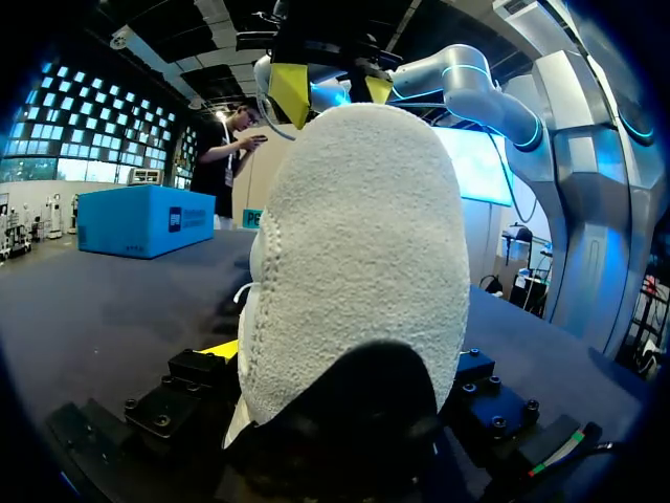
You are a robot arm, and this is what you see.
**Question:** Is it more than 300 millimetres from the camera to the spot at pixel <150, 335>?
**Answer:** No.

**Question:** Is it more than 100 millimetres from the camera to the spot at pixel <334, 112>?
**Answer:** No.

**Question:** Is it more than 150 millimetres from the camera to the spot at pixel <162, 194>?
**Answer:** Yes.

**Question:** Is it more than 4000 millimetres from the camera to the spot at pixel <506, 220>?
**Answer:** No.

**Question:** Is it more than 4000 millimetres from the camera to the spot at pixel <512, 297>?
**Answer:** No.

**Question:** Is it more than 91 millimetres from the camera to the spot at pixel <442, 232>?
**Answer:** No.

